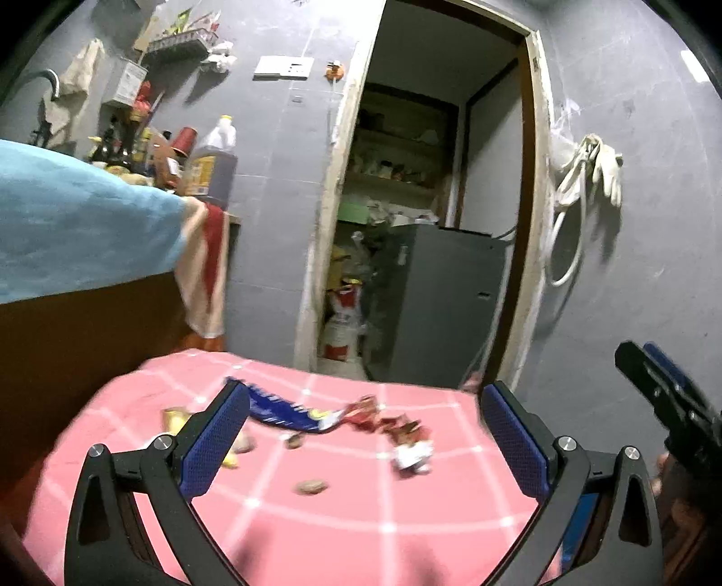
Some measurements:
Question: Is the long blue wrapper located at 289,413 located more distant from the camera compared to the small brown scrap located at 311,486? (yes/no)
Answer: yes

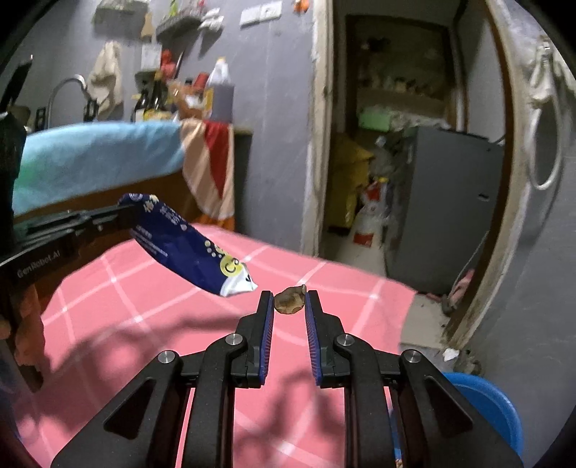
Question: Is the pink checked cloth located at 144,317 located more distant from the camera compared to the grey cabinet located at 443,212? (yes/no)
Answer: no

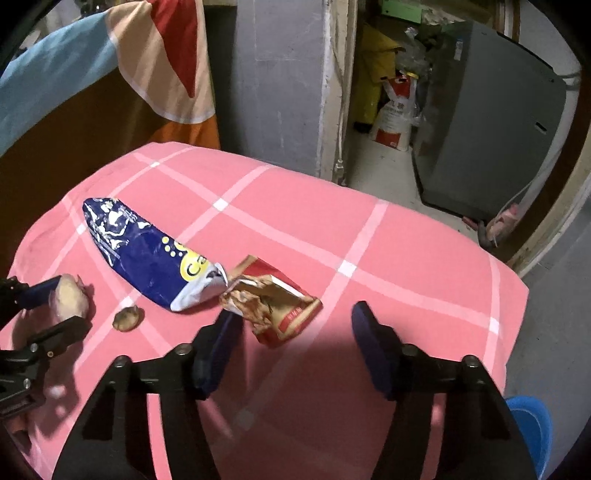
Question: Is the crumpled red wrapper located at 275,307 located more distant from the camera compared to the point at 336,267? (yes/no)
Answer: no

